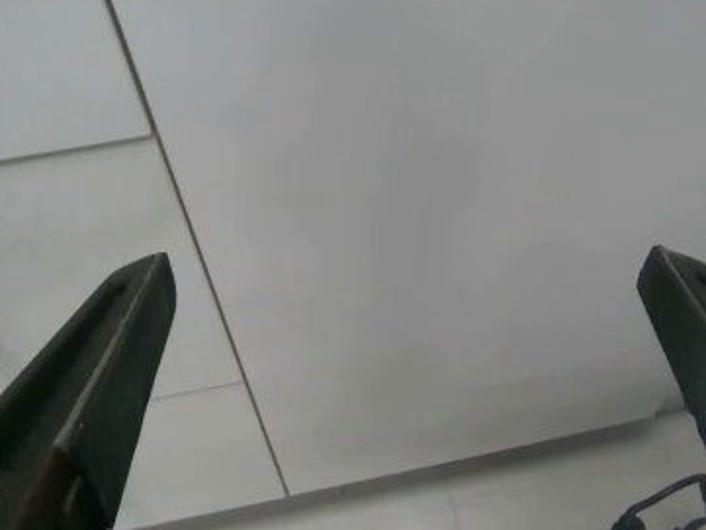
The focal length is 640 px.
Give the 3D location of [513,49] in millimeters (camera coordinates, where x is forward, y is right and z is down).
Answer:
(305, 75, -101)

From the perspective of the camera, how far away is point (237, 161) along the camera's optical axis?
0.318 m

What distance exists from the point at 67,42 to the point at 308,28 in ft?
0.316

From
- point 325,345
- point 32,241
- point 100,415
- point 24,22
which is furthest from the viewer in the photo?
point 325,345

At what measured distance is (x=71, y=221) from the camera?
32.3 cm

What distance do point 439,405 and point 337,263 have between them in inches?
8.85

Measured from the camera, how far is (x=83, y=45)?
0.261 meters

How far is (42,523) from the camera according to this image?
0.245 feet

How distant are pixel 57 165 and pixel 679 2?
0.302 meters

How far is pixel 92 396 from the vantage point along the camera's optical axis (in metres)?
0.090

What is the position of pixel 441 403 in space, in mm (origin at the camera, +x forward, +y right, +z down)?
(552, 76, 122)

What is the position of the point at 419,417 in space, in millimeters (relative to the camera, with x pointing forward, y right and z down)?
(562, 58, 136)

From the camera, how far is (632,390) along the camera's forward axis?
625 mm

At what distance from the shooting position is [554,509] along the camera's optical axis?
0.700 m

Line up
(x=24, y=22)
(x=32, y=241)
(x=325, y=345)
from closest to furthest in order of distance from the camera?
1. (x=24, y=22)
2. (x=32, y=241)
3. (x=325, y=345)

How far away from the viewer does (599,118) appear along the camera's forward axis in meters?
0.349

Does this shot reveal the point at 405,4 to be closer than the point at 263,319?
Yes

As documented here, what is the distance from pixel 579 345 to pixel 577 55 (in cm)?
28.6

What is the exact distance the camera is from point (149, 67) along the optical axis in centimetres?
27.3

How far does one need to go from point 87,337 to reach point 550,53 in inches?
10.80

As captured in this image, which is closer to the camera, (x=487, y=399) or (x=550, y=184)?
(x=550, y=184)

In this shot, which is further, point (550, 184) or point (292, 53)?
point (550, 184)

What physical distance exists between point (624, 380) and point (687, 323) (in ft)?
1.783
